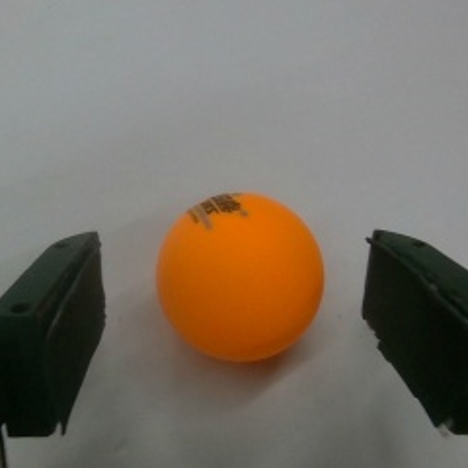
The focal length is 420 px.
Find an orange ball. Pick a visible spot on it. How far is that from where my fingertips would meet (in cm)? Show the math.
Where the fingertips would meet: pixel (229, 262), depth: about 11.4 cm
Orange ball: pixel (240, 279), depth: about 8.8 cm
Ahead = object depth - fingertip depth = 8.8 - 11.4 = -2.6 cm
Right of the fingertips: about 0.0 cm
Down from the fingertips: about 0.2 cm
Straight-line distance = sqrt(ahead^2 + right^2 + down^2) = sqrt((-2.6)^2 + 0.0^2 + 0.2^2) = 2.6 cm
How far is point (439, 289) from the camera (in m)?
0.071
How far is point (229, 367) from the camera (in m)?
0.113
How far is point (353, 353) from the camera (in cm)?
11.7
